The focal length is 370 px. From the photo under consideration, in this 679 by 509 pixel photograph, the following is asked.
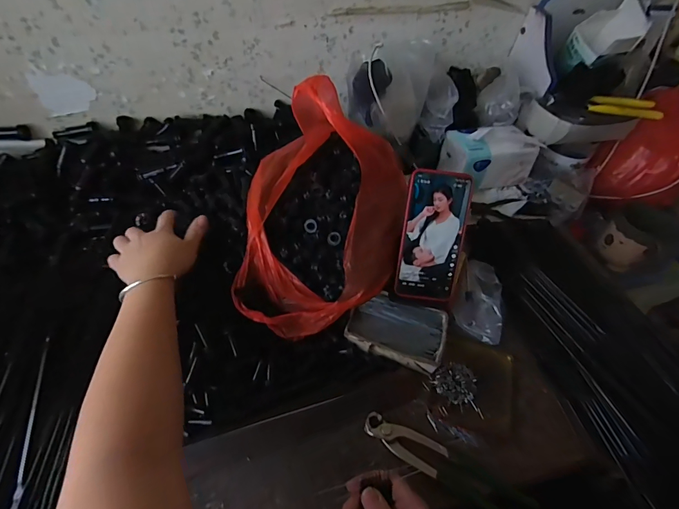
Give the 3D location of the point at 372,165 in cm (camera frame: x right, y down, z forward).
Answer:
(4.3, -11.6, 48.4)

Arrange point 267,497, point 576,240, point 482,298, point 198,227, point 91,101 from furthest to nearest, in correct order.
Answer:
point 576,240 > point 91,101 > point 482,298 > point 198,227 > point 267,497

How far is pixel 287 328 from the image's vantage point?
1.504ft

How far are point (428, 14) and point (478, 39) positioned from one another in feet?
0.416

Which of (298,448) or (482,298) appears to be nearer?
(298,448)

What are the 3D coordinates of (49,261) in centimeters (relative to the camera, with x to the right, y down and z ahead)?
(-39.2, 0.9, 49.8)

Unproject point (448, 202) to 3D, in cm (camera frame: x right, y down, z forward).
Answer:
(13.6, -6.5, 45.9)

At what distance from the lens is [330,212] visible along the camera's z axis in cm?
50.1

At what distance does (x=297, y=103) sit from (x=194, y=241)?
0.724 feet

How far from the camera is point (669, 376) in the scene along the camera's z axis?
18.71 inches

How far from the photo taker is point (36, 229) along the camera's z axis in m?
0.531

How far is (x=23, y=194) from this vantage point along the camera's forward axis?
1.841ft

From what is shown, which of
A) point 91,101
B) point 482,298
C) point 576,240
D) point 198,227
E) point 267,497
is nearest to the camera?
point 267,497

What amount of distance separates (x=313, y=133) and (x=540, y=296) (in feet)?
1.287

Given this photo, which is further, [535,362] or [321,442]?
[535,362]

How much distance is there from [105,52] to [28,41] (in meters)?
0.092

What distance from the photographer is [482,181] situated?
68.3 cm

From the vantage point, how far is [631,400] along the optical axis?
43.8cm

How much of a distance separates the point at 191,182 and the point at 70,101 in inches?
9.35

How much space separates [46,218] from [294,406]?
461 millimetres

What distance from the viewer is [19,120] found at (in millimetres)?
595

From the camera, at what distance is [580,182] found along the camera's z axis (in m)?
0.702

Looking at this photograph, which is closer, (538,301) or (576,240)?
(538,301)
